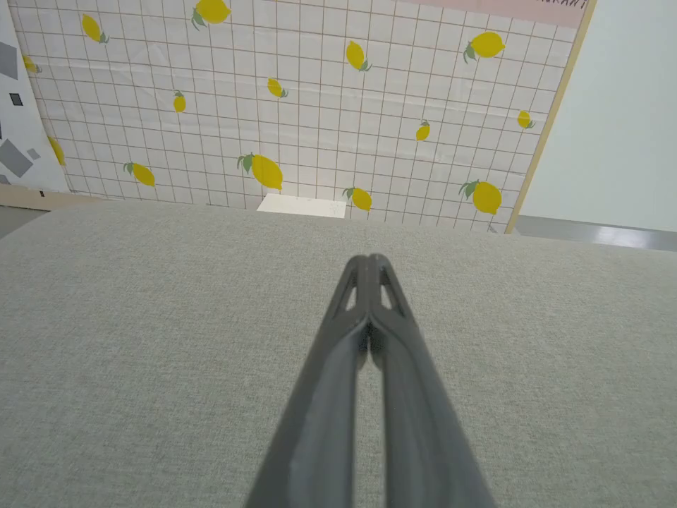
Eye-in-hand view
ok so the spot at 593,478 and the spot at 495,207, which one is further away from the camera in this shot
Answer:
spot at 495,207
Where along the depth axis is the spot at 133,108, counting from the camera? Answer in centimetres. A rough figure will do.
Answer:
87
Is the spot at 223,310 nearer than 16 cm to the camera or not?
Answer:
No.
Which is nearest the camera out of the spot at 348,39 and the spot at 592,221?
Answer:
spot at 348,39
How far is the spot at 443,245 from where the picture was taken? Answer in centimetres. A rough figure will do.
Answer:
39
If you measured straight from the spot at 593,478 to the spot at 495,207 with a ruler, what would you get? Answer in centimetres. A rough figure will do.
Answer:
84
